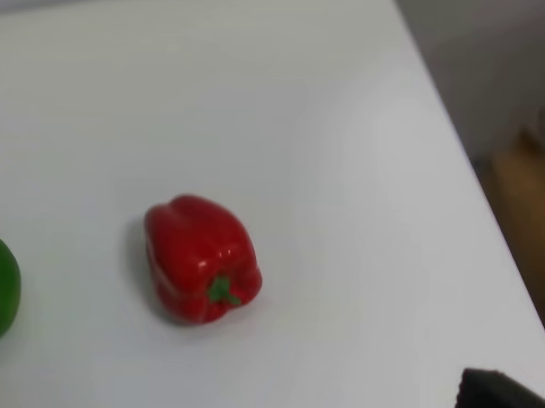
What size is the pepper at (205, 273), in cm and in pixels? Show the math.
Actual size ≈ 8.9 cm
Opposite edges: (179, 195), (220, 317)
Size in pixels = sqrt((220 - 179)^2 + (317 - 195)^2) = 129 px
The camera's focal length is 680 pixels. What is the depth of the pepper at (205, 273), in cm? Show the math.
Distance from the camera = focal length * actual size / size in pixels = 680 * 8.9 / 129 = 46.9 cm
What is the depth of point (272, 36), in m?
0.589
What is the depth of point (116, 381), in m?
0.459
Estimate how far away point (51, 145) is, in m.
0.544
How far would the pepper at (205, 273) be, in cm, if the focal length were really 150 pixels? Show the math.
Distance from the camera = focal length * actual size / size in pixels = 150 * 8.9 / 129 = 10.3 cm
